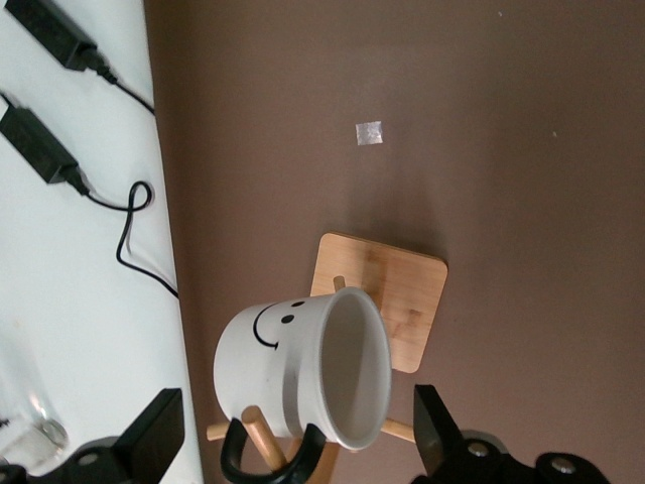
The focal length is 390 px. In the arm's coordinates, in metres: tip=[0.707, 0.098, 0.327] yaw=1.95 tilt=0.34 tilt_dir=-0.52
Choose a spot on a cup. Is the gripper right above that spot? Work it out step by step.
Cup: pixel (292, 369)
Spot straight below the gripper: (327, 344)
Gap right in the image ~ -0.017 m
Gap up in the image ~ -0.014 m
Image right, in the arm's axes = (cos(yaw), sin(yaw)) = (cos(1.95), sin(1.95)) = (-0.370, 0.929)
Image up, in the arm's axes = (-sin(yaw), cos(yaw)) = (-0.929, -0.370)
Move = gap right * image right + gap up * image up = -0.017 * (-0.370, 0.929) + (-0.014) * (-0.929, -0.370) = (0.019, -0.011) m
New position = tip + move = (0.707, 0.098) + (0.019, -0.011) = (0.726, 0.087) m
Length of the move = sqrt(0.019**2 + (-0.011)**2) = 0.022 m
Lined up (within 0.02 m)? 0.022 >= 0.02, so no
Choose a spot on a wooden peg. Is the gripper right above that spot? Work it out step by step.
Wooden peg: pixel (258, 437)
Spot straight below the gripper: (327, 344)
Gap right in the image ~ -0.023 m
Gap up in the image ~ -0.032 m
Image right, in the arm's axes = (cos(yaw), sin(yaw)) = (cos(1.95), sin(1.95)) = (-0.370, 0.929)
Image up, in the arm's axes = (-sin(yaw), cos(yaw)) = (-0.929, -0.370)
Move = gap right * image right + gap up * image up = -0.023 * (-0.370, 0.929) + (-0.032) * (-0.929, -0.370) = (0.038, -0.010) m
New position = tip + move = (0.707, 0.098) + (0.038, -0.010) = (0.745, 0.088) m
Length of the move = sqrt(0.038**2 + (-0.010)**2) = 0.039 m
Lined up (within 0.02 m)? 0.039 >= 0.02, so no
